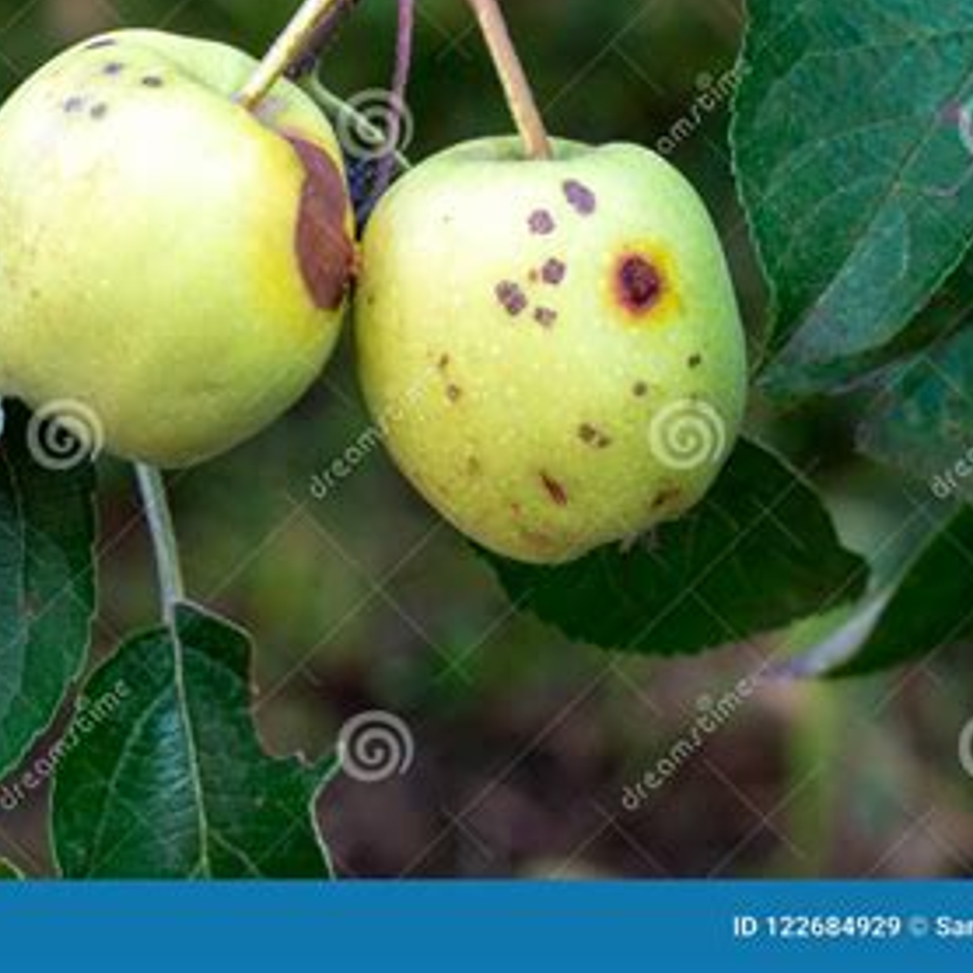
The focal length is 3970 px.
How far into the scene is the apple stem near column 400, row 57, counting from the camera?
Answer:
Roughly 57.8 centimeters from the viewpoint.
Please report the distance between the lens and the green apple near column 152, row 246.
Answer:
About 53.8 centimeters.
